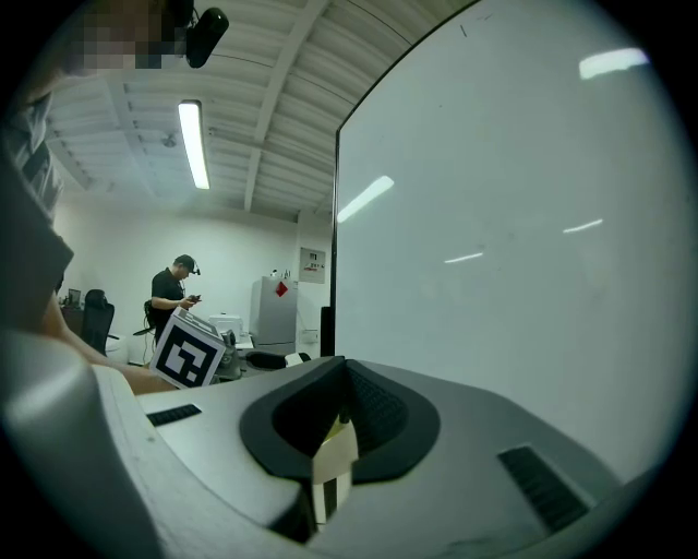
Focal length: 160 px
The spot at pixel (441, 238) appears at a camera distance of 15.9 cm.
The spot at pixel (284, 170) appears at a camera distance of 179.3 cm.
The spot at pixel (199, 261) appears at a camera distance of 182.8 cm.
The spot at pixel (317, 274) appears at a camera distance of 257.9 cm.
